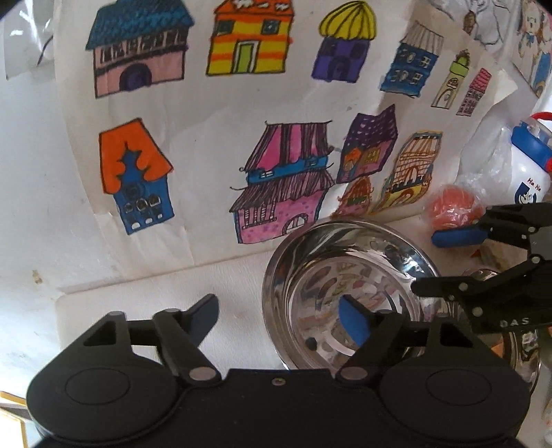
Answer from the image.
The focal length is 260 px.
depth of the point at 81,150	103 millimetres.
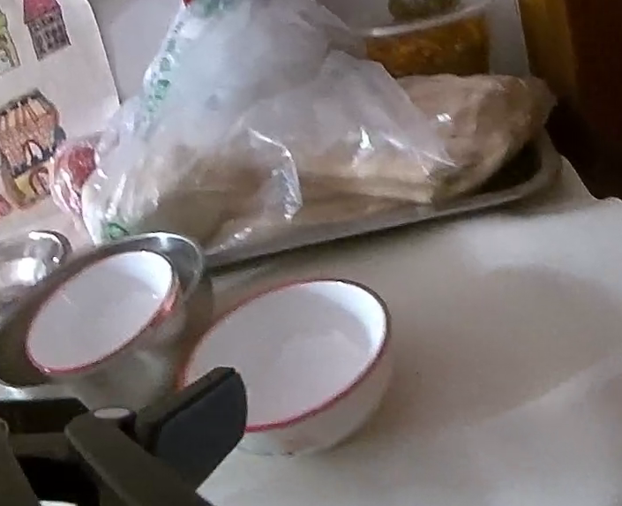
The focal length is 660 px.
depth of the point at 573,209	325 millimetres.
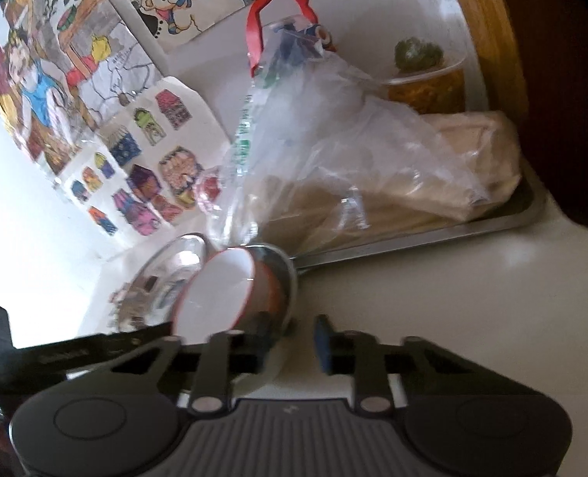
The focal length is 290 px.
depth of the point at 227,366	70 millimetres.
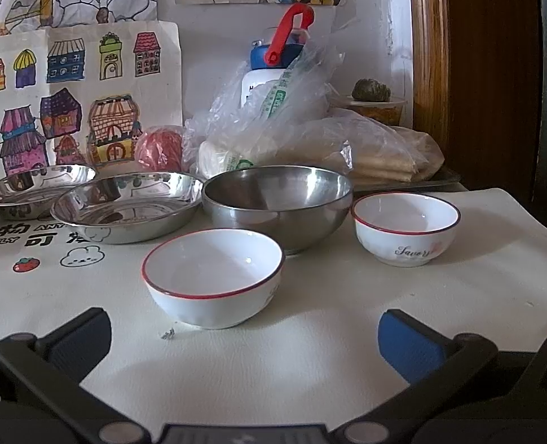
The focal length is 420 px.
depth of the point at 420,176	457 millimetres.
